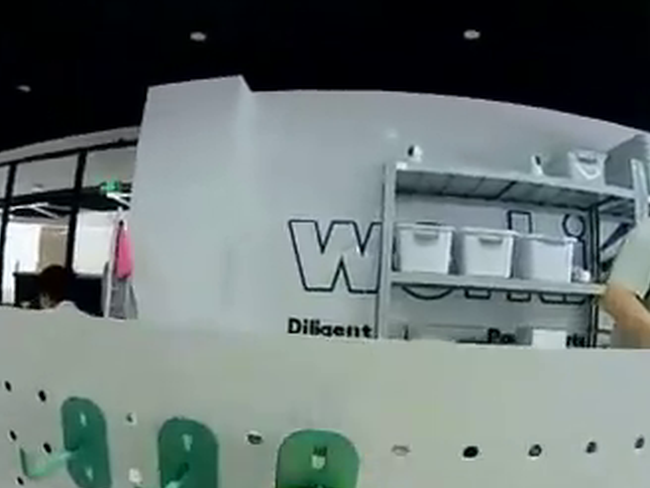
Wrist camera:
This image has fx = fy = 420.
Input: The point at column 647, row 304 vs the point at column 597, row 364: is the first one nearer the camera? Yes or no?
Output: No.
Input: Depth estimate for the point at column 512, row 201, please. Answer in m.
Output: 2.570 m.
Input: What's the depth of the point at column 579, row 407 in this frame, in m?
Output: 0.124 m.
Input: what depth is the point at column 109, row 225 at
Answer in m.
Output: 3.444 m.
